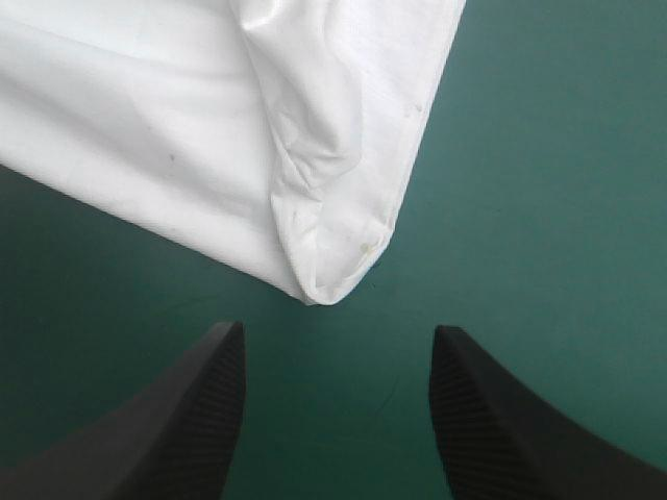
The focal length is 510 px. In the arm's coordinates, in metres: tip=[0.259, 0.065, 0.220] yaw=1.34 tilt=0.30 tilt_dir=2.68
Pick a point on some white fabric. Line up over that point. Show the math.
White fabric: pixel (248, 129)
Spot straight below the gripper: (315, 270)
Error right in the picture: about -0.034 m
Error up in the picture: about 0.068 m
Picture right, in the arm's axes = (cos(yaw), sin(yaw)) = (cos(1.34), sin(1.34)) = (0.229, 0.973)
Picture up, in the arm's axes = (-sin(yaw), cos(yaw)) = (-0.973, 0.229)
Move = error right * picture right + error up * picture up = -0.034 * (0.229, 0.973) + 0.068 * (-0.973, 0.229) = (-0.074, -0.018) m
New position = tip + move = (0.259, 0.065) + (-0.074, -0.018) = (0.185, 0.047) m
Length of the move = sqrt((-0.074)^2 + (-0.018)^2) = 0.076 m
Already lined up (within 0.02 m)? 0.076 >= 0.02, so no
